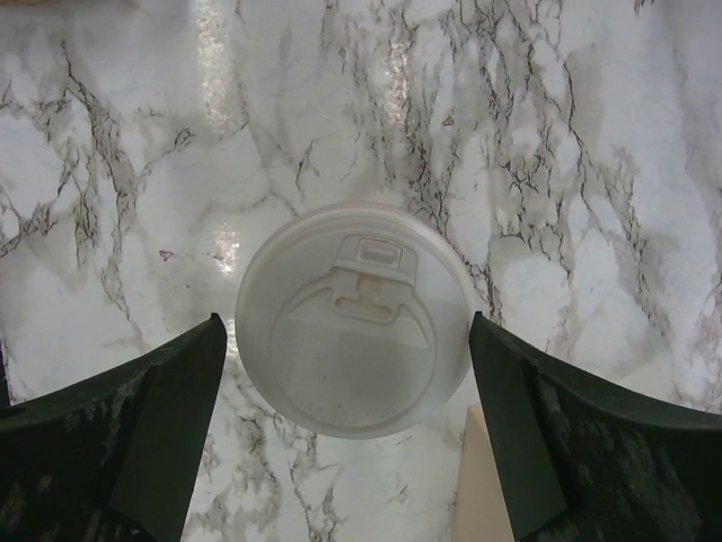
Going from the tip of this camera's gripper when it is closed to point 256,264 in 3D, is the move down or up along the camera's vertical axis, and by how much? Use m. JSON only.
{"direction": "up", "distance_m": 0.023}

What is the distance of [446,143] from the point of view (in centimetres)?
25.5

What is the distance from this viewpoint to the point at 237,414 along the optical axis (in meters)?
0.288

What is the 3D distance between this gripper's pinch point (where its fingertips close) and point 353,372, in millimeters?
18

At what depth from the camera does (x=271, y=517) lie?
0.305 metres

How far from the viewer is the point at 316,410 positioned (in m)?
0.161

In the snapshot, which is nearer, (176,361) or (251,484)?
(176,361)

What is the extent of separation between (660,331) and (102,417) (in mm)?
311

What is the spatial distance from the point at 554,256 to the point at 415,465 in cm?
16.4

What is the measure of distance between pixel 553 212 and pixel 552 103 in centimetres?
6.2

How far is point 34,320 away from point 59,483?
0.844ft

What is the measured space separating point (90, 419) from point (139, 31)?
0.239m

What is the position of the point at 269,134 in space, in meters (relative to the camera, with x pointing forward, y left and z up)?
(0.252, 0.054, 0.079)

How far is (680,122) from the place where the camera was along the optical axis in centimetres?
25.4

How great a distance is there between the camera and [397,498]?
0.303 m

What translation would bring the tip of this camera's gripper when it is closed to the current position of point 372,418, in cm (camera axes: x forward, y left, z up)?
(1.3, -0.9, -3.3)

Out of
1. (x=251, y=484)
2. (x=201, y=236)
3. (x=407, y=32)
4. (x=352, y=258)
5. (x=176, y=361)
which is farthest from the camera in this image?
(x=251, y=484)

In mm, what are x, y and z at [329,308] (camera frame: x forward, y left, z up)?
(152, 12, -12)

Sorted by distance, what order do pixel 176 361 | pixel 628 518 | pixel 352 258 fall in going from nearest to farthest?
pixel 628 518, pixel 176 361, pixel 352 258

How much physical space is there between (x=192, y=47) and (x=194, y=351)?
19.4cm

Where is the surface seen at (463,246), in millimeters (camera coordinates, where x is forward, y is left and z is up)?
(267, -60, 16)

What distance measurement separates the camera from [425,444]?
0.966 ft

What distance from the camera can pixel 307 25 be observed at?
0.790ft

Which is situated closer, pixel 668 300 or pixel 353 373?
pixel 353 373

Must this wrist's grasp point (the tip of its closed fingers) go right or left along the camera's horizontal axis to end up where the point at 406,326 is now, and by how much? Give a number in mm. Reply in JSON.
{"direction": "right", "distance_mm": 21}

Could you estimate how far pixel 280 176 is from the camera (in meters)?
0.257

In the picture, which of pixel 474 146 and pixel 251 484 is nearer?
pixel 474 146
